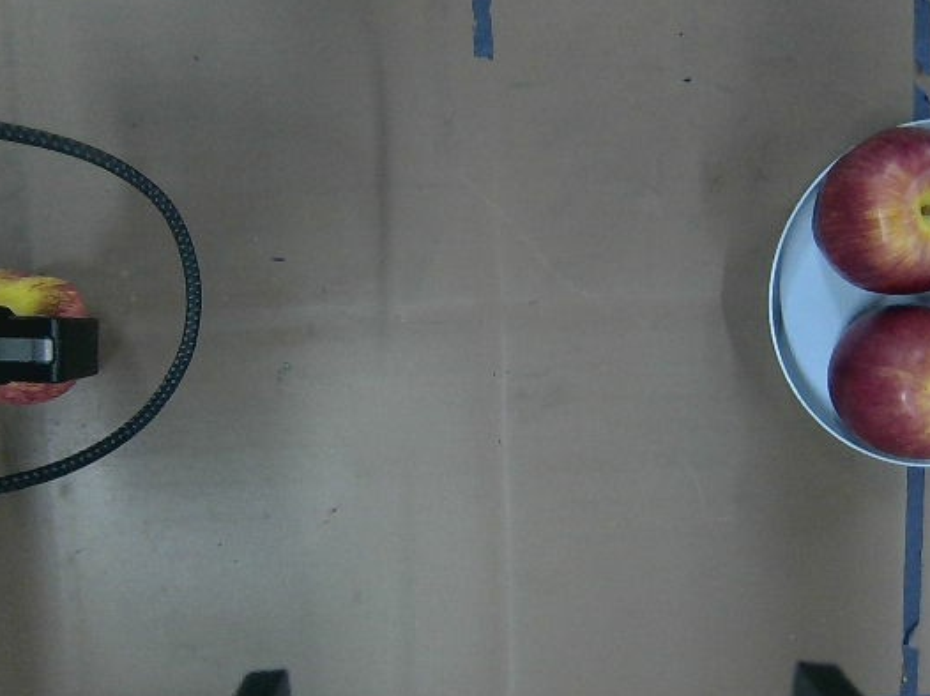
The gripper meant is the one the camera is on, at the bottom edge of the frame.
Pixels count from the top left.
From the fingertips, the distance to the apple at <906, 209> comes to 30.8 cm.
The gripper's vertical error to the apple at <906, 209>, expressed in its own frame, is 11.8 cm up.
